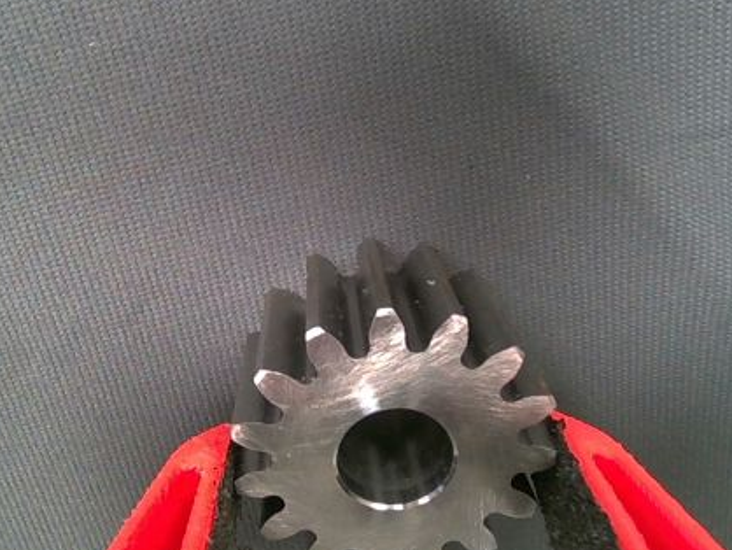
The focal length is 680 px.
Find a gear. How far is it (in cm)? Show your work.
Position in the image: (400, 442)
Edges: (237, 410), (550, 410)
Size in pixels = 550 - 237 = 313 px
Physical size: about 3.9 cm
Depth = focal length * physical size / size in pixels = 680 * 3.9 / 313 = 8.5 cm
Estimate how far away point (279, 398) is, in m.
0.080
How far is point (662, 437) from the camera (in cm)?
11.6
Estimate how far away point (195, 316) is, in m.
0.104
